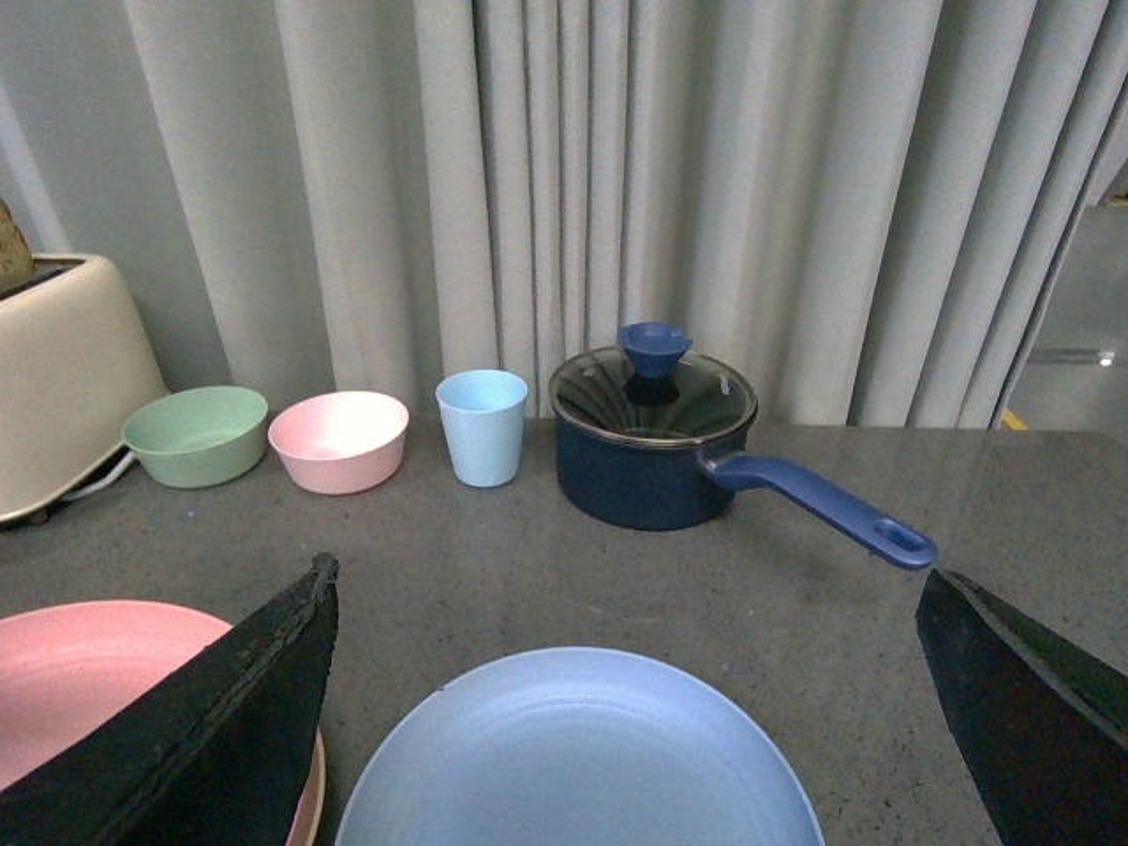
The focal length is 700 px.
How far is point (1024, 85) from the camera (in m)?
0.539
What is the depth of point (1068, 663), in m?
0.077
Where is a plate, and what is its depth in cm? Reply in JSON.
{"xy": [570, 744], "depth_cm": 38.7}
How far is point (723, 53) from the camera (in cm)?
56.6
